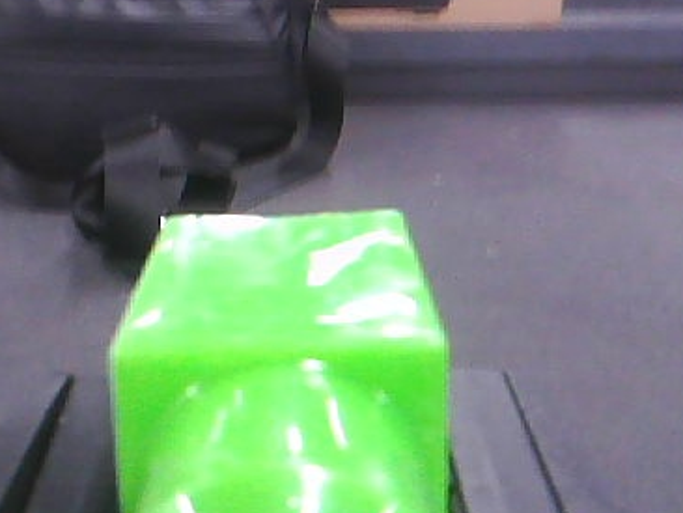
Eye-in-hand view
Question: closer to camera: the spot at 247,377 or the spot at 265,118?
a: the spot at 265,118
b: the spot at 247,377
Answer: b

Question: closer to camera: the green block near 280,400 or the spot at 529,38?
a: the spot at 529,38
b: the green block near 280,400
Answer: b

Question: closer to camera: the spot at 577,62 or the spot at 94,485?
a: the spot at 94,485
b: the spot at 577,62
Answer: a

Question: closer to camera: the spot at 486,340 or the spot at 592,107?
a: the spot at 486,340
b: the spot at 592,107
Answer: a

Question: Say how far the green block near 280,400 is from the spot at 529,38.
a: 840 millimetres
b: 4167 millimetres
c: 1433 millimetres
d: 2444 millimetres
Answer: a

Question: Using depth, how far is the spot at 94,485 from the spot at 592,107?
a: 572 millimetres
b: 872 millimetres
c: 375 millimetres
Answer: b

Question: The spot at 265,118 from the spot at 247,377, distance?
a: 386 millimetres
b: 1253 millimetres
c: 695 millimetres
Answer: c

